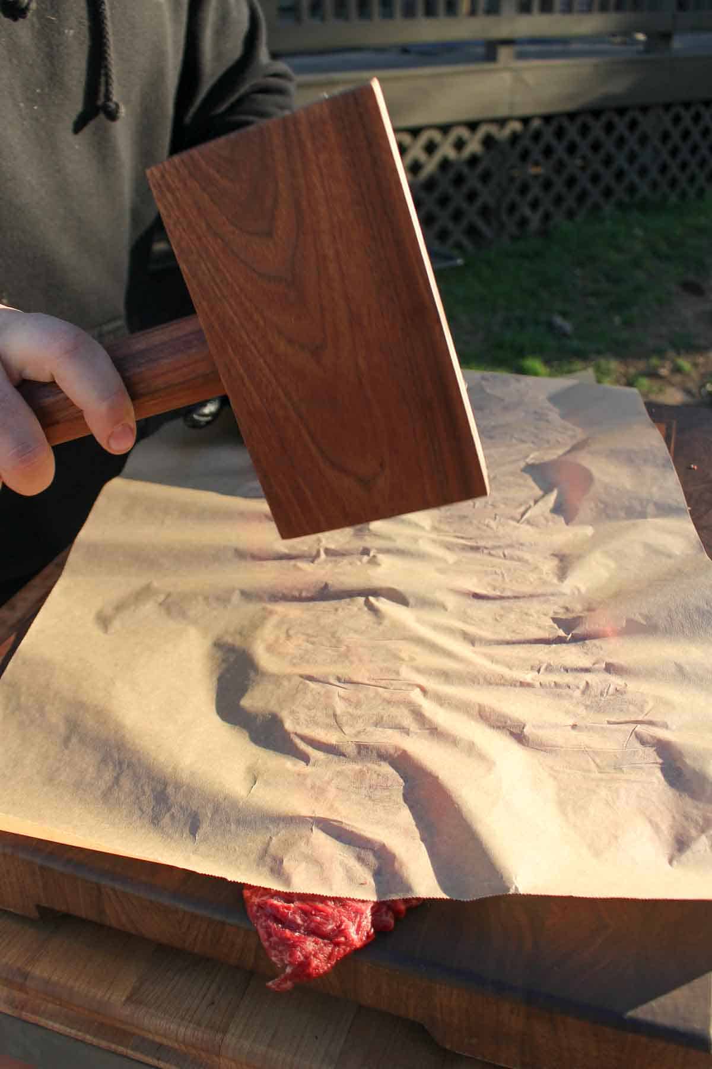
The breadth of the wooden mallet is about 155 mm.
